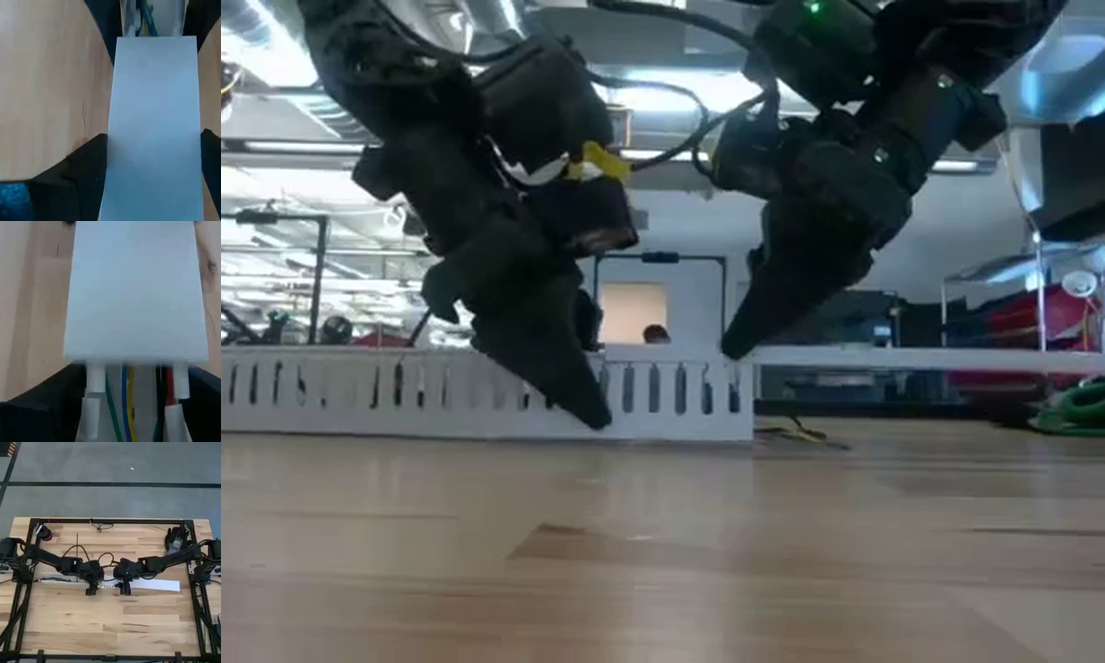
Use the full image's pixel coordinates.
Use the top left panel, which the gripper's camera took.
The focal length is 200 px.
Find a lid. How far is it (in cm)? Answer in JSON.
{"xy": [152, 123], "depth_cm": 10.2}
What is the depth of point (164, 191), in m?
0.093
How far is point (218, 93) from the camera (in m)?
0.172
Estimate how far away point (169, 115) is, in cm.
10.2
